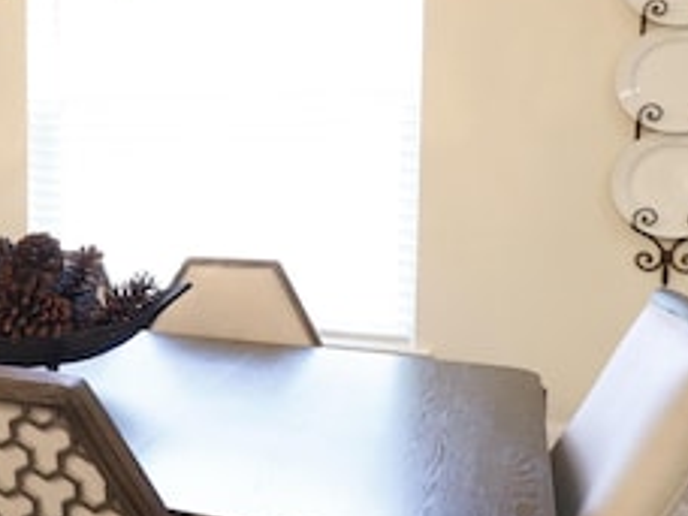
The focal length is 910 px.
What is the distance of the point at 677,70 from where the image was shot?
2.60 meters

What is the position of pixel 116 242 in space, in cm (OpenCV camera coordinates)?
(-77, -5, 302)

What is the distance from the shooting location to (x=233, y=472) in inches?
54.5

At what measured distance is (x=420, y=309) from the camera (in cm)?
283

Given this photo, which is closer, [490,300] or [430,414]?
[430,414]

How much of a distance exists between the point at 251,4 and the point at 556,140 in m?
0.97

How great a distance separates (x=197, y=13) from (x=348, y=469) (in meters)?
1.86

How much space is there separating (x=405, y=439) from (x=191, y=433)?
1.17ft

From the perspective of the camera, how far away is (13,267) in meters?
1.56

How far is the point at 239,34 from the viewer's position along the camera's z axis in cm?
285

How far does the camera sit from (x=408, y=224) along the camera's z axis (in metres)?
2.84

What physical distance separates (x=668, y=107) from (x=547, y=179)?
0.34 metres

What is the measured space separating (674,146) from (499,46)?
508 millimetres

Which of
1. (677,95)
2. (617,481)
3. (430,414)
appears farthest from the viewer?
(677,95)

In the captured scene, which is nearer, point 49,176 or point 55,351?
point 55,351

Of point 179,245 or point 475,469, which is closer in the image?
point 475,469

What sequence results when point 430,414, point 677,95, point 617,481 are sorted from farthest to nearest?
point 677,95 → point 430,414 → point 617,481

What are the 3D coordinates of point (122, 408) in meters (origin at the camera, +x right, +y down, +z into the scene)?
(-0.41, 0.28, 1.65)

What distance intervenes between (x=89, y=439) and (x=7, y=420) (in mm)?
120

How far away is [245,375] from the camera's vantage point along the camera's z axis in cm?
194

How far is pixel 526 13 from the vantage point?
268cm

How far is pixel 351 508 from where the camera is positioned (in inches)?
50.9

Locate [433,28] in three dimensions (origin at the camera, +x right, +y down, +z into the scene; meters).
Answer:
(0.24, -0.66, 2.73)
